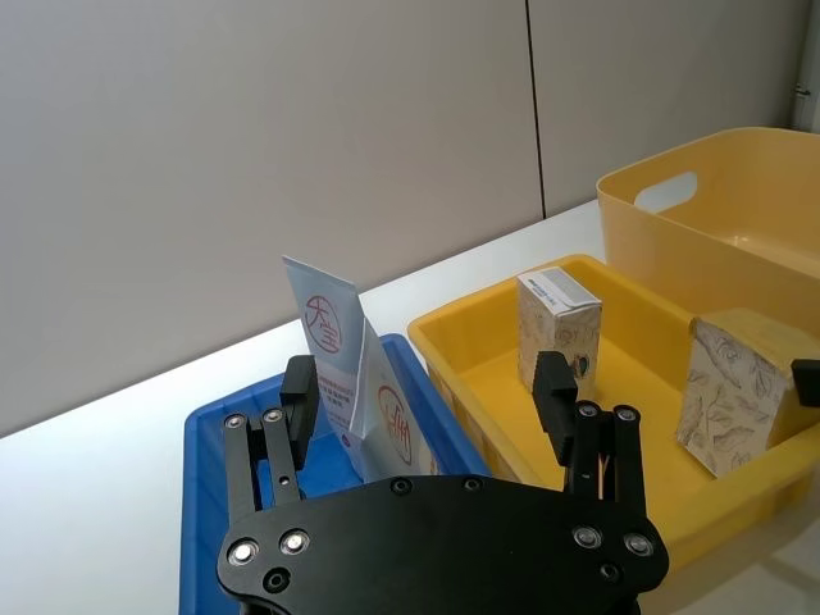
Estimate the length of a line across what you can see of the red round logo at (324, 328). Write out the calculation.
Physical size ≈ 3.4 cm
Edges: (312, 298), (334, 352)
Size in pixels = √((334 - 312)² + (352 - 298)²) = 58 px
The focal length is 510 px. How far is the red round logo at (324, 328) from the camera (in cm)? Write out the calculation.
Depth = focal length · physical size / size in pixels = 510 · 3.4 / 58 = 29.9 cm
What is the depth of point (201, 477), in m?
0.334
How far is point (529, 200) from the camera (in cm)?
65.4
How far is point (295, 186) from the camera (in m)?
0.529
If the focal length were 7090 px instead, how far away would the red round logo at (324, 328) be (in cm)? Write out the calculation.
Depth = focal length · physical size / size in pixels = 7090 · 3.4 / 58 = 415.6 cm
